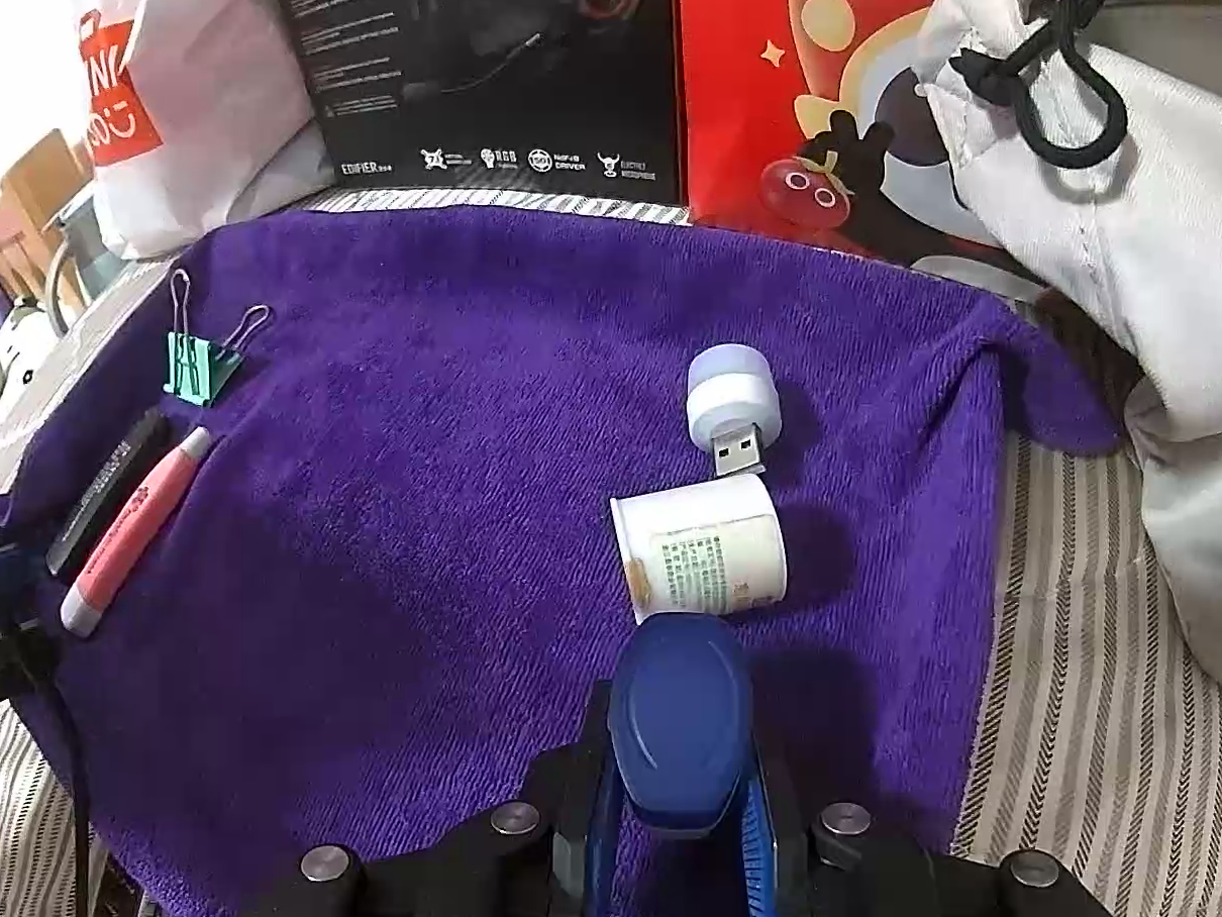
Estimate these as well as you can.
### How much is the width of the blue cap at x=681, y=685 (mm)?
22

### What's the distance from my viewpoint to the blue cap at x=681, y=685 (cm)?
9.5

